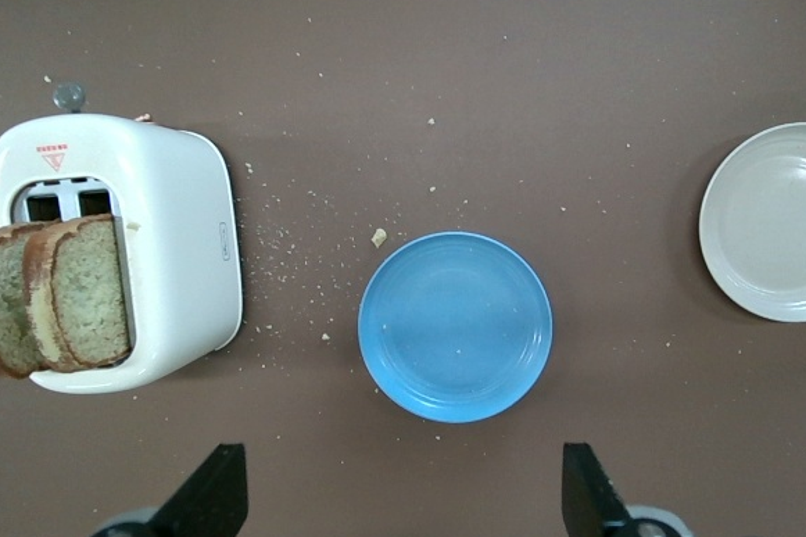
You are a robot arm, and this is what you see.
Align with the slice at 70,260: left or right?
Left.

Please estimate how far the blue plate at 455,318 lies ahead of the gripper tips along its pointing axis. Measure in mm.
398 mm.

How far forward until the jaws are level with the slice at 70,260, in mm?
208 mm.

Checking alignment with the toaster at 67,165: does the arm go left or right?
Left.

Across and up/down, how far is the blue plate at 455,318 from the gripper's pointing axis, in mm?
26 mm to the right, 43 mm down.

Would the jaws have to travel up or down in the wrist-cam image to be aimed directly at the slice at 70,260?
Up.

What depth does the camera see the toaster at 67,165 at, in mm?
409 mm.

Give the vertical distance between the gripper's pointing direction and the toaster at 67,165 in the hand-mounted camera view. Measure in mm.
106 mm up.

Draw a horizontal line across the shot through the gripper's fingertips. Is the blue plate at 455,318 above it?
Yes.

